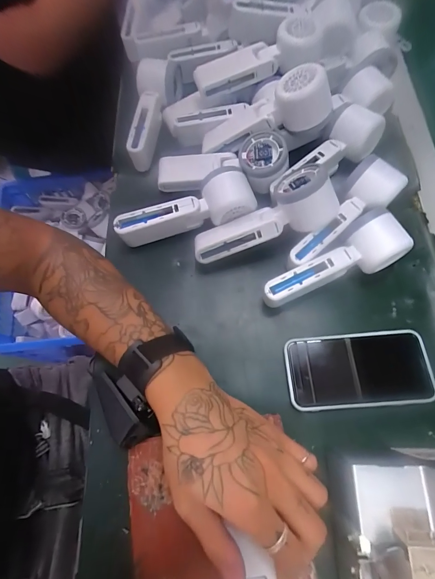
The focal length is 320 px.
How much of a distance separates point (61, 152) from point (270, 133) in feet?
2.096

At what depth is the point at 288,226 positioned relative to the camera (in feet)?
1.209

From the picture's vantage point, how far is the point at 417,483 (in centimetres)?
23.2

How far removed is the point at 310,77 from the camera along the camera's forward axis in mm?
343

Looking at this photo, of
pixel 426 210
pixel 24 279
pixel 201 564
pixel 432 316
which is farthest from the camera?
pixel 426 210

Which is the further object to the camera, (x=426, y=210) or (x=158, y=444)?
(x=426, y=210)

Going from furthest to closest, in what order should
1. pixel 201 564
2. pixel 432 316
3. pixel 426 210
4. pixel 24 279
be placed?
pixel 426 210, pixel 432 316, pixel 24 279, pixel 201 564

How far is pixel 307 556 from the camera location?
220mm

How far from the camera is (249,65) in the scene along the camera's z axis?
15.51 inches

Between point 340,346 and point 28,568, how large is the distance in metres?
0.447

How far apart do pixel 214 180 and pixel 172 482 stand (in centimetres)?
30.3

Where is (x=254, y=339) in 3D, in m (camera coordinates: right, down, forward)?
(0.041, 0.056, 0.353)

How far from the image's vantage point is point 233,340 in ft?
1.155

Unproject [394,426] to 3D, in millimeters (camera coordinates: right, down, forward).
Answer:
(183, 142, 326)

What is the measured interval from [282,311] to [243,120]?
0.242m

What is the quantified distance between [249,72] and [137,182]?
0.197 meters

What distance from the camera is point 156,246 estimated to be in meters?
0.398

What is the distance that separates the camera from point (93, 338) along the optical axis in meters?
0.297

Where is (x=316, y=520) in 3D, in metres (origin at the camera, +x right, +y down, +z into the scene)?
(0.071, 0.165, 0.226)

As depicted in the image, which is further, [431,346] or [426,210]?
[426,210]

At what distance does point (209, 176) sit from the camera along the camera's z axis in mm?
371

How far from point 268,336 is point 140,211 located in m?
0.207

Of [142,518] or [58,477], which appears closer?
[142,518]
